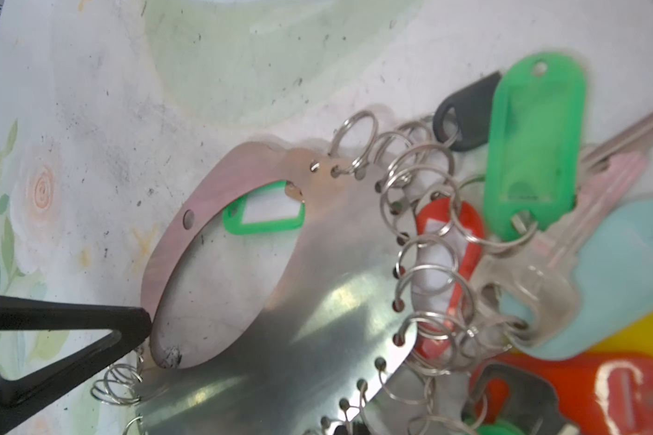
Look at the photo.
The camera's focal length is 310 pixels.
(1) Give an estimate of the overall length of the green cover at pixel (540, 92). [cm] Round it. Just the number.
Solution: 4
(2) What's the as-the-crow-flies distance from the silver key at pixel (531, 406) to the green cover at pixel (540, 92)? [cm] Round it. Just the number.
Solution: 8
